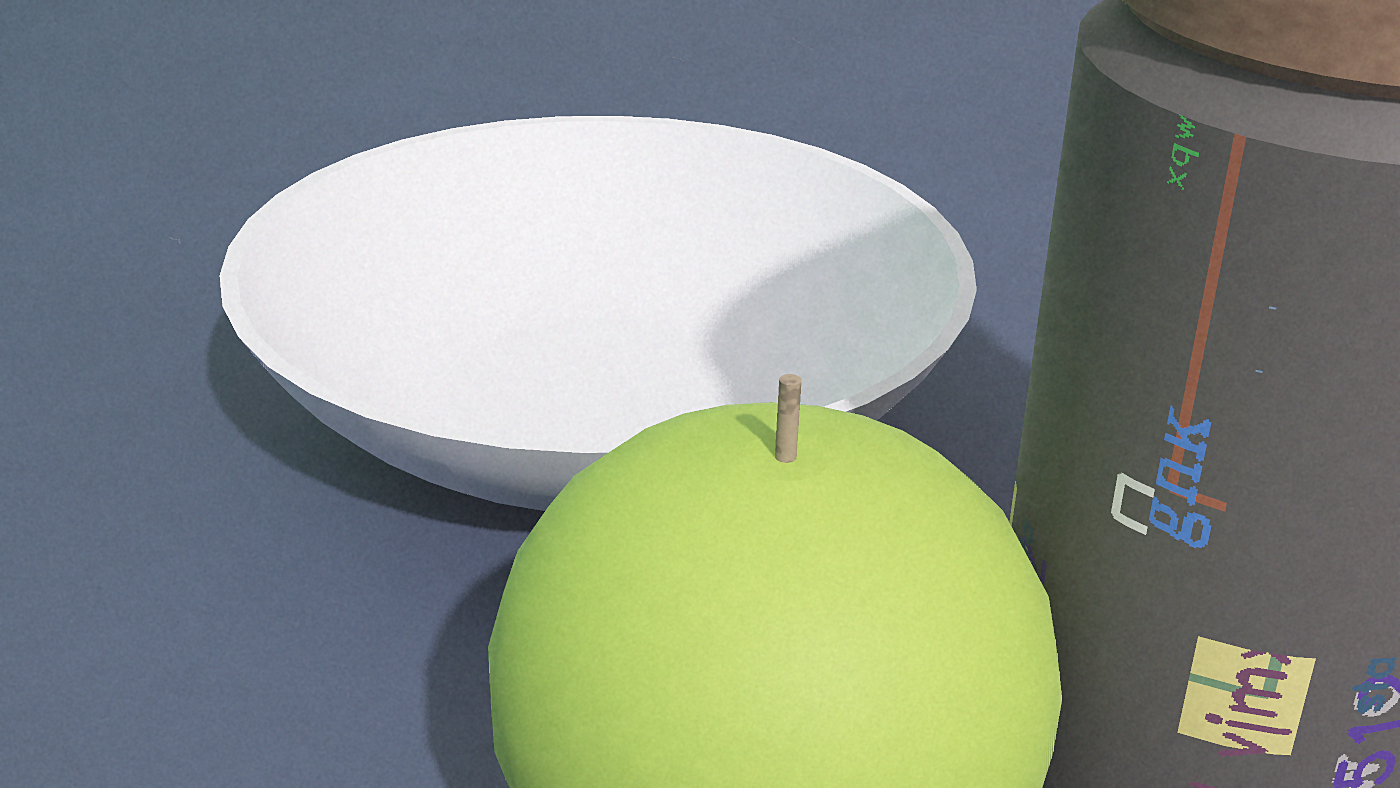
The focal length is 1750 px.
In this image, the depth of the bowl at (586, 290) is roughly 361mm.
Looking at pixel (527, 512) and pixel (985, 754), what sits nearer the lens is pixel (985, 754).
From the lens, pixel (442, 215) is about 357mm away.
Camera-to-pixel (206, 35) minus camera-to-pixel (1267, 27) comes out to 333mm.
